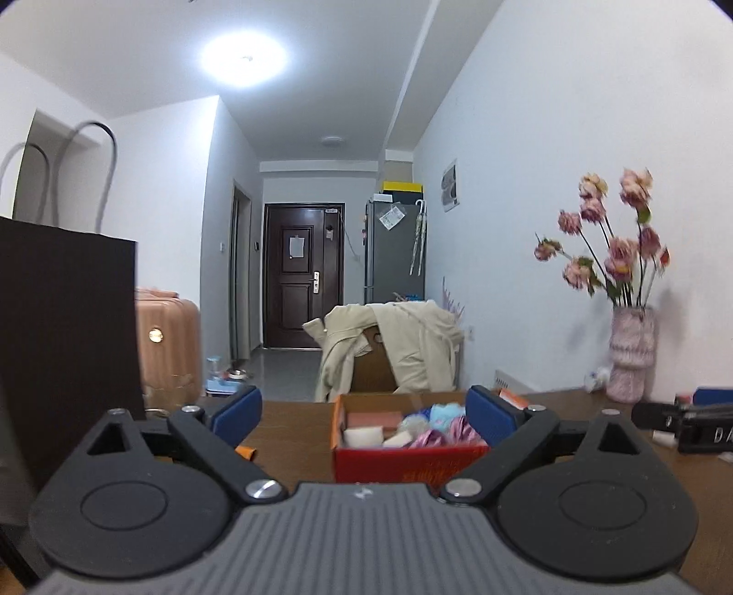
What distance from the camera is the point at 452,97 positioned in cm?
218.8

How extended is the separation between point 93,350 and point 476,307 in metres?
1.94

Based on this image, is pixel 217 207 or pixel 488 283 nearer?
pixel 488 283

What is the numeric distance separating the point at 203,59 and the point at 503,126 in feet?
7.22

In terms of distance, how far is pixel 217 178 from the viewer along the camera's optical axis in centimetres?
280.8

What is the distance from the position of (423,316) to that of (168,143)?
2.76 meters

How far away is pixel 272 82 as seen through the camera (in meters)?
2.39

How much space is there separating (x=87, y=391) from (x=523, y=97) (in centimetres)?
172.4

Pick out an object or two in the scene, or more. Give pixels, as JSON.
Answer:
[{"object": "pinkish slab", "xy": [372, 419]}]

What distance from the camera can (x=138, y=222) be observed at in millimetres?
2476

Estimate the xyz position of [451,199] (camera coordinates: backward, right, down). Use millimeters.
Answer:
(-2335, 623, -765)

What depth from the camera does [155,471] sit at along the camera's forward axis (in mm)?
56

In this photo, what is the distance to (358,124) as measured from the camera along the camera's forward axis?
10.821 ft

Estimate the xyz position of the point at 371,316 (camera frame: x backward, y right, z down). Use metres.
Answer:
(-1.280, 0.023, 0.043)

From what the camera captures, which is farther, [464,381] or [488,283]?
[464,381]

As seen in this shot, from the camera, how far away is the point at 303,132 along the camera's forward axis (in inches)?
137.98

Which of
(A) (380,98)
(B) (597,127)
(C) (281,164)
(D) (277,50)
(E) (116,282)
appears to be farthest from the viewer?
(C) (281,164)

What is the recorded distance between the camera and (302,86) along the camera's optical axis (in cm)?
249.8
